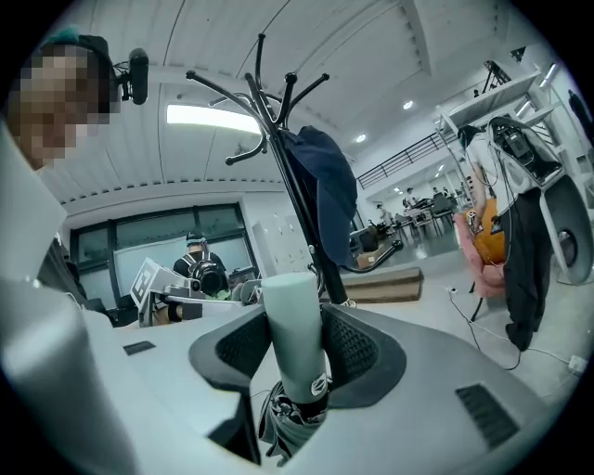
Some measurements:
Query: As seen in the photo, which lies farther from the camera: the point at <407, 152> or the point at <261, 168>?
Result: the point at <407, 152>
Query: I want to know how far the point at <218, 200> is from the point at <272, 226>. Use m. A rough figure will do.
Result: ~1.3 m
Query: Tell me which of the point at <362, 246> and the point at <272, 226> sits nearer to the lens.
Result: the point at <272, 226>
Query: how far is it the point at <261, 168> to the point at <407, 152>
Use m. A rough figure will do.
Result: ~6.6 m
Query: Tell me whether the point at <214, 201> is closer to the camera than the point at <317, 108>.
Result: no
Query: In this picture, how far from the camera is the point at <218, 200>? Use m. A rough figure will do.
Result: ~2.7 m
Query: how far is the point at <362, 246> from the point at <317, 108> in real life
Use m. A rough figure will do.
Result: ~2.8 m
